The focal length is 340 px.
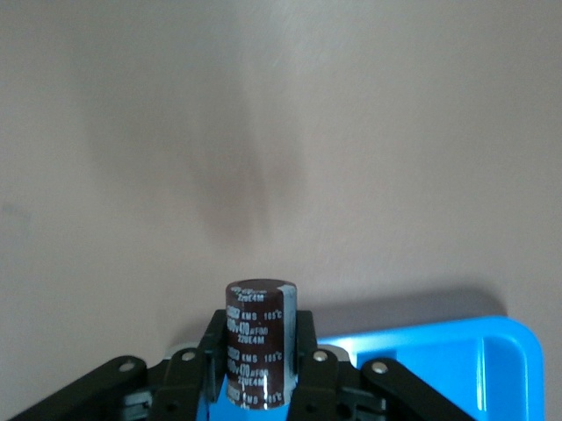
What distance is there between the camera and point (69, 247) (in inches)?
9.57

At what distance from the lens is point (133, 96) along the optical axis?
22.9cm

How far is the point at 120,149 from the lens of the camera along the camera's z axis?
0.768 ft

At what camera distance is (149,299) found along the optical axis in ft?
0.823

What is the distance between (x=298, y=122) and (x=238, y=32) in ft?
0.234

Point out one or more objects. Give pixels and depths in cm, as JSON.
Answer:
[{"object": "tray", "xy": [457, 352], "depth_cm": 26.3}]

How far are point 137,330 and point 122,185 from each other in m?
0.109

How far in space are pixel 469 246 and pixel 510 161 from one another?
2.65 inches

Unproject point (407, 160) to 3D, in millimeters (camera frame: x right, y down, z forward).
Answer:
(88, -39, 241)

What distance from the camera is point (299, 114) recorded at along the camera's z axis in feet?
0.769

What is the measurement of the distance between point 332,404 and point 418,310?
19.6cm

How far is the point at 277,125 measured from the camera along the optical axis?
0.771ft

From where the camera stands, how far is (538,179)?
0.246m

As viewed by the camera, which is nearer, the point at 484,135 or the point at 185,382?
the point at 185,382

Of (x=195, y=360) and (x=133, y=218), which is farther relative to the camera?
(x=133, y=218)

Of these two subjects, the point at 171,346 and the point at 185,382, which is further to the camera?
the point at 171,346

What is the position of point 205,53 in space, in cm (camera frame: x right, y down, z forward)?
(-5.3, -10.8, 22.7)

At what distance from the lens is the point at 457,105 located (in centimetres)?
23.7
